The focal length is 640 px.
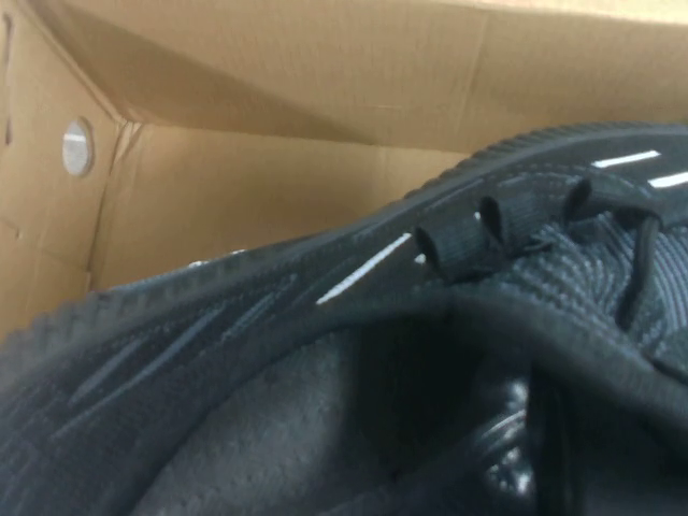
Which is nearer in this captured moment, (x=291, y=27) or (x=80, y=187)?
(x=291, y=27)

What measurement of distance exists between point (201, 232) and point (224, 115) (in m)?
0.063

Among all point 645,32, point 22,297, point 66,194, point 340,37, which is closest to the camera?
point 645,32

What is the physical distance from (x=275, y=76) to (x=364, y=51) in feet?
0.158

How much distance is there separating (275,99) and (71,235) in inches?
4.83

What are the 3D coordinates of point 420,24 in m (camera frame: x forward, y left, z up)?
(0.239, -0.031, 0.089)

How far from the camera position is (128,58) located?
0.291 m

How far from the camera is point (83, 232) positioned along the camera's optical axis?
336 millimetres

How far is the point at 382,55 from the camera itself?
0.261 meters

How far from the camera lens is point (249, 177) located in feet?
1.144

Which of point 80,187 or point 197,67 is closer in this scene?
point 197,67

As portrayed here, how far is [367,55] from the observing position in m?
0.263

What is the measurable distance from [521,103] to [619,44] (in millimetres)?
54

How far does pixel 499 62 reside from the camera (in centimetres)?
25.6

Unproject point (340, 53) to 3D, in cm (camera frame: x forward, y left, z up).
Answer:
(26.3, -0.2, 8.6)

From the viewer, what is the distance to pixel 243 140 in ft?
1.155

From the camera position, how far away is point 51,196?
0.302 m

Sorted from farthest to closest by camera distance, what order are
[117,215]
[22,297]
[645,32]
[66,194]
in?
1. [117,215]
2. [66,194]
3. [22,297]
4. [645,32]

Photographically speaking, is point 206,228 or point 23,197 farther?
point 206,228

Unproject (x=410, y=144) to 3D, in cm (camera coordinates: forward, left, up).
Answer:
(33.9, -3.9, 6.3)

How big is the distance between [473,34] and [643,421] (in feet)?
0.614

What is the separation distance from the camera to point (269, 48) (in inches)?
10.54
